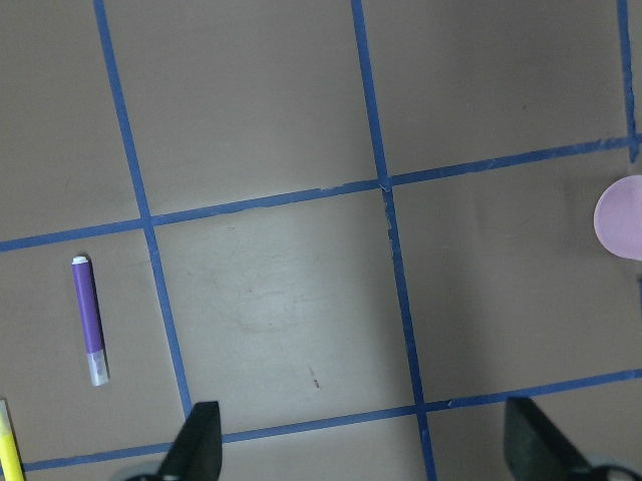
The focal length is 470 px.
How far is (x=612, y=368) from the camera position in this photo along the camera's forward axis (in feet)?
1.558

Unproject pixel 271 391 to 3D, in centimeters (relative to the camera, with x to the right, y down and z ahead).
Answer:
(-6.0, 15.6, 48.8)

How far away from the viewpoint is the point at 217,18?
1.417 feet

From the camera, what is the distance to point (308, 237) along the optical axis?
463 mm

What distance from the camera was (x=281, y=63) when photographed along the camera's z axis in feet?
1.435

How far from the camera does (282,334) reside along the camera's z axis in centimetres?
47.8

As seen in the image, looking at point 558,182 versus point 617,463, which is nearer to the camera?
point 558,182

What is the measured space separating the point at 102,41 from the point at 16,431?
1.363ft

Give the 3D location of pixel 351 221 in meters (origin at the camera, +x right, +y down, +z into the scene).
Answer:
(0.022, -0.019, 0.460)

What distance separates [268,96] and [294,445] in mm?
358

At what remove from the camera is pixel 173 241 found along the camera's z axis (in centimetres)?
46.5

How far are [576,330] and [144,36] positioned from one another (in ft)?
1.660

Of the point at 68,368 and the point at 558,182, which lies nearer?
the point at 558,182

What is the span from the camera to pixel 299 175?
1.487 ft

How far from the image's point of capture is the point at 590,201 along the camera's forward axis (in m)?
0.451

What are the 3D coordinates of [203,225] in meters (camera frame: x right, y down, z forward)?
(-0.124, -0.015, 0.462)

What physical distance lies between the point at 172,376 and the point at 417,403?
0.843 ft

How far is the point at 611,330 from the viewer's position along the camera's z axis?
18.46 inches

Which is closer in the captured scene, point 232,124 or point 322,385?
point 232,124

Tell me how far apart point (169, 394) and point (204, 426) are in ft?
1.340

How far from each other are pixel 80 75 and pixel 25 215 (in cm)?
14.9
